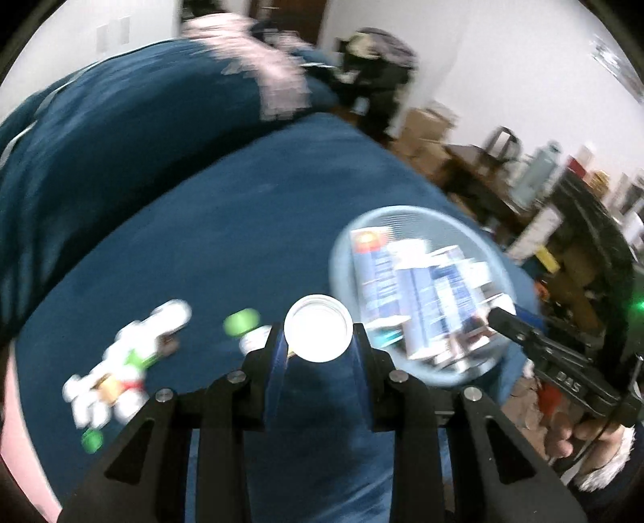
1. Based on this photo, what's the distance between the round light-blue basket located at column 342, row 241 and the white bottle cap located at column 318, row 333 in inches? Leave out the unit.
7.5
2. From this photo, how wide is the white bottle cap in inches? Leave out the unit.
1.3
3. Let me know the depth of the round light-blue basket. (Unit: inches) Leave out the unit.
11.5
